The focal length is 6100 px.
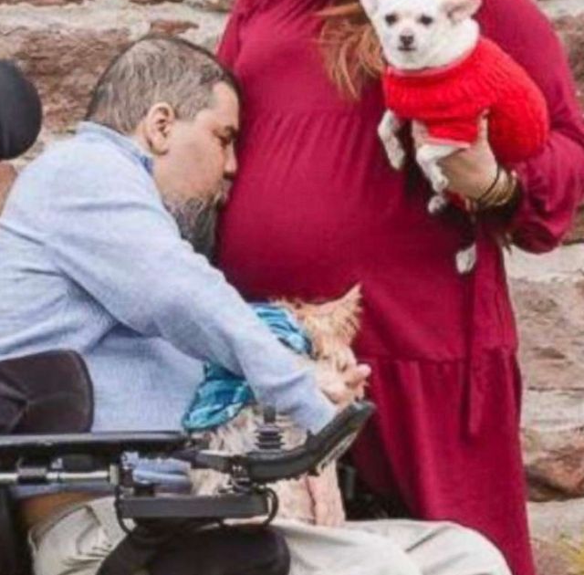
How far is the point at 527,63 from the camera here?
30.7 ft

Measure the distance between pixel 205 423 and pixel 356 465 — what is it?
2.03 ft

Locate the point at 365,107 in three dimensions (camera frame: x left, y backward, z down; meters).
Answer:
(-0.11, -9.22, -0.27)

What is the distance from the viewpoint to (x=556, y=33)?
1030cm

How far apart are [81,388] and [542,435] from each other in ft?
9.98

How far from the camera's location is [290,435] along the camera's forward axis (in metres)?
8.87

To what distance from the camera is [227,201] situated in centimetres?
933

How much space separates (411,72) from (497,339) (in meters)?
0.77

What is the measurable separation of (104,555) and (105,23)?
301 cm

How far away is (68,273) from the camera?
880 cm

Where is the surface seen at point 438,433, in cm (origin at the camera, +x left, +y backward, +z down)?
(-23, -939, 22)

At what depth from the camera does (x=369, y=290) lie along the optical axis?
923 cm

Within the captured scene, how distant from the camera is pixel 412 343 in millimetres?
9290

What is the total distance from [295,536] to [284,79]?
3.12ft

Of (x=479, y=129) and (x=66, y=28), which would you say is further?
(x=66, y=28)

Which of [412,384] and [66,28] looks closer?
[412,384]

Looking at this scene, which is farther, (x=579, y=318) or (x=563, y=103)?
(x=579, y=318)

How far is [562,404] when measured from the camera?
11.6 metres

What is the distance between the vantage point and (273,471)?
26.8ft

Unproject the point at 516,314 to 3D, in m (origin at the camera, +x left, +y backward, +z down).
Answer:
(-0.43, -11.54, 0.05)

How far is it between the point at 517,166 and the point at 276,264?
0.41 metres
